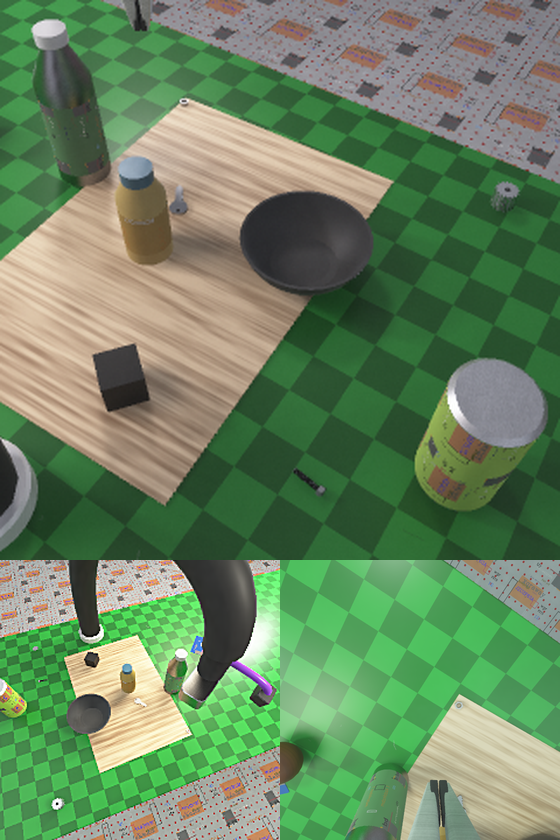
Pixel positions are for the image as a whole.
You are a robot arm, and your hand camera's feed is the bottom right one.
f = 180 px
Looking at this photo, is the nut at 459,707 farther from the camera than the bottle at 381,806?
yep
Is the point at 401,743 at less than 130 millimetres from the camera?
nope
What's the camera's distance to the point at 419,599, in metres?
roughly 0.215 metres
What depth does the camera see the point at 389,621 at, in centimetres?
roughly 22.3 centimetres
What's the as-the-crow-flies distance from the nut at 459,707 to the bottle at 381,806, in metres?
roughly 0.149 metres
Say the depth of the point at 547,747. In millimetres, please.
roughly 257 millimetres
